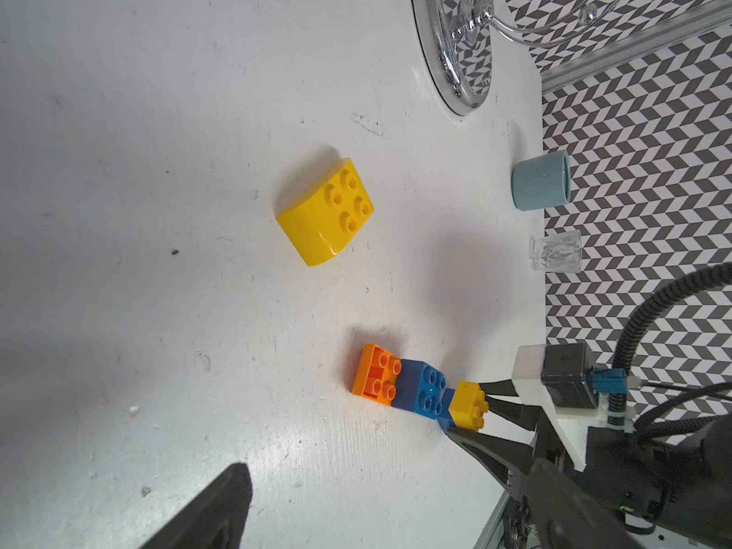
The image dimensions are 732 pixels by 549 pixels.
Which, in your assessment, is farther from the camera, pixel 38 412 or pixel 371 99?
pixel 371 99

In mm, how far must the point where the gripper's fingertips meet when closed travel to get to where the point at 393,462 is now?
171

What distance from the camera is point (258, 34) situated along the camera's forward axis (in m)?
0.168

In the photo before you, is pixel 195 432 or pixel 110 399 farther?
pixel 195 432

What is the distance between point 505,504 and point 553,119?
0.739 m

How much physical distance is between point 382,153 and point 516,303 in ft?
1.213

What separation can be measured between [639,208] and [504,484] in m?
0.631

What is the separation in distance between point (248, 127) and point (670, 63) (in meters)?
0.815

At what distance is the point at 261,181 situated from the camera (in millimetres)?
165

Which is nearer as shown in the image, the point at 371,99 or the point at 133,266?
the point at 133,266

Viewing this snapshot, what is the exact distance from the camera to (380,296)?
237 millimetres

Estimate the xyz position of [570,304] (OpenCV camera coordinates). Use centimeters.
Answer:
(46.6, 6.5, 69.3)

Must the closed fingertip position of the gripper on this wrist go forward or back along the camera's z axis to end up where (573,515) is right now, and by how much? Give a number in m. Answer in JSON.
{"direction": "back", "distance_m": 0.028}

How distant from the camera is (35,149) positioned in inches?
4.05

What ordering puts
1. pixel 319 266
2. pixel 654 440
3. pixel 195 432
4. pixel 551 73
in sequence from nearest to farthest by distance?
1. pixel 195 432
2. pixel 319 266
3. pixel 654 440
4. pixel 551 73

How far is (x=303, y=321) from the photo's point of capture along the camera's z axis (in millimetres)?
180

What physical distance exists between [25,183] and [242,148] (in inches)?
3.13

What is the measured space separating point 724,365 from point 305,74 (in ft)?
2.643

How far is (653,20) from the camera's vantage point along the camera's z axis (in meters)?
0.569

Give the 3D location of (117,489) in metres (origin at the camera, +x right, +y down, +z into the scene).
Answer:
(-0.092, 0.074, 0.111)

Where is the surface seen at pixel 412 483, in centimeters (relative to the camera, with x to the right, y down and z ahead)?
(4.0, 17.0, 25.8)

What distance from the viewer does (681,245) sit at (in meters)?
0.574

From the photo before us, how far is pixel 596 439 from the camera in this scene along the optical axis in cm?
22.9

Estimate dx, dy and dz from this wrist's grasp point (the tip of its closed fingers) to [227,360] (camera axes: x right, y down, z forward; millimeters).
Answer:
(-67, -17, 53)

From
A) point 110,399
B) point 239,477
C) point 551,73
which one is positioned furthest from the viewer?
point 551,73

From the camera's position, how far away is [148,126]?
12.7 centimetres

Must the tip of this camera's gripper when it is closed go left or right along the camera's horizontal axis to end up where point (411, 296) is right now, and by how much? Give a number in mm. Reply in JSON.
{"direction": "right", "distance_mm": 39}
